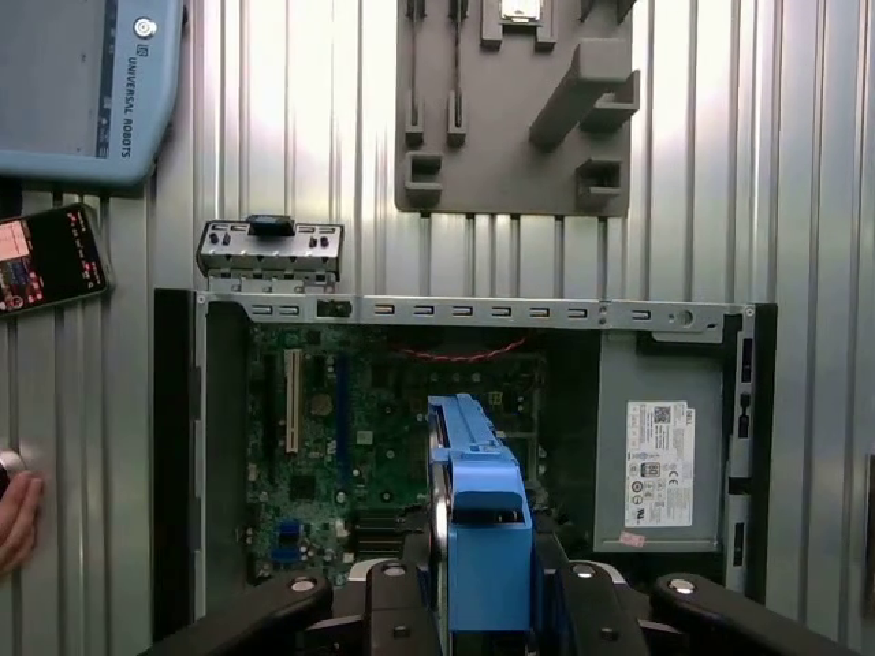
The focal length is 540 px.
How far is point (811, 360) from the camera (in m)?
0.494
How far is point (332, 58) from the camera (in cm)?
46.9
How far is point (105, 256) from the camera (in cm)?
46.1
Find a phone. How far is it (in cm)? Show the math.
Pixel: (48, 260)
Edges: (35, 213), (56, 304)
Apparent span = √((56 - 35)² + (304 - 213)²) = 93 px
True span ≈ 7.7 cm
Distance from the camera = focal length · true span / apparent span = 540 · 7.7 / 93 = 44.7 cm
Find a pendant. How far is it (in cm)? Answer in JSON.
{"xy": [82, 75], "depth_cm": 43.1}
